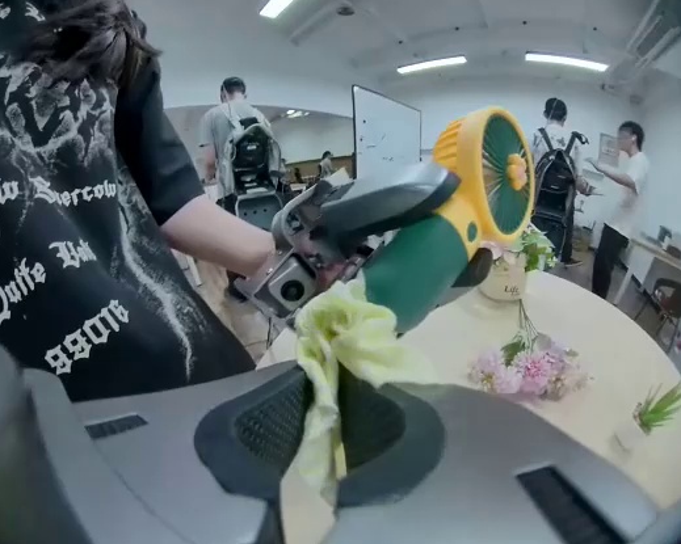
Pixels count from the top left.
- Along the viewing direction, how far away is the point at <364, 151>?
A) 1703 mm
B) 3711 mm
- A) 1703 mm
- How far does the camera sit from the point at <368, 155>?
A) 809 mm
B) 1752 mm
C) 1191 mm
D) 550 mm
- B) 1752 mm
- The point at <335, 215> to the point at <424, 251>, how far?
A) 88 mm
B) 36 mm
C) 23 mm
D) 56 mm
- D) 56 mm
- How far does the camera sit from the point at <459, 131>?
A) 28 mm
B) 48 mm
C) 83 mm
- C) 83 mm
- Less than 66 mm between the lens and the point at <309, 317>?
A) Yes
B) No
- B) No
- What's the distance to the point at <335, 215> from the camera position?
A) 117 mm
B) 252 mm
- A) 117 mm
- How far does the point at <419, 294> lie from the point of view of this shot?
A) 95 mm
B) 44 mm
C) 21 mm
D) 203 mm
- A) 95 mm
